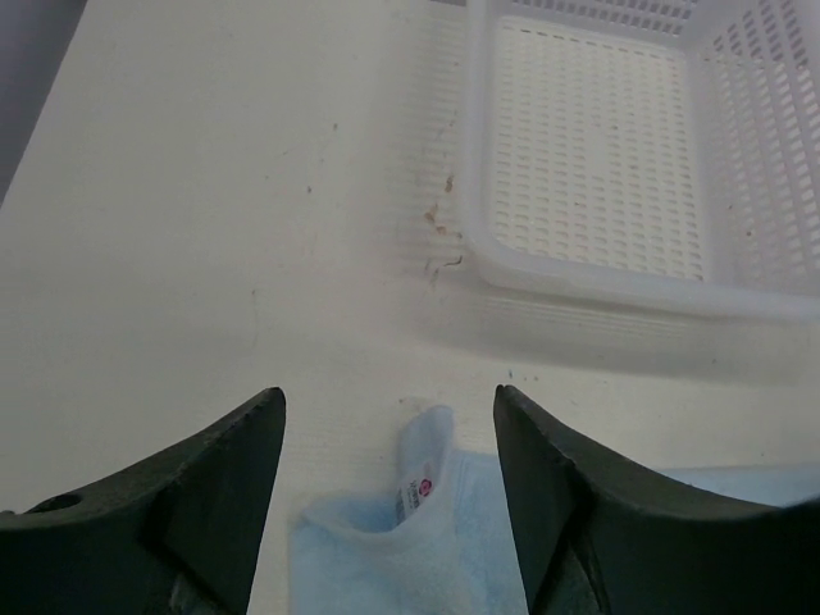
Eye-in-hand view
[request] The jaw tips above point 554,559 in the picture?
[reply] Yes.
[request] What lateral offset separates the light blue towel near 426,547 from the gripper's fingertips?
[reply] Right 1.2 cm.
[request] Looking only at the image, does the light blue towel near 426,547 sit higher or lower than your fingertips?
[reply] Lower.
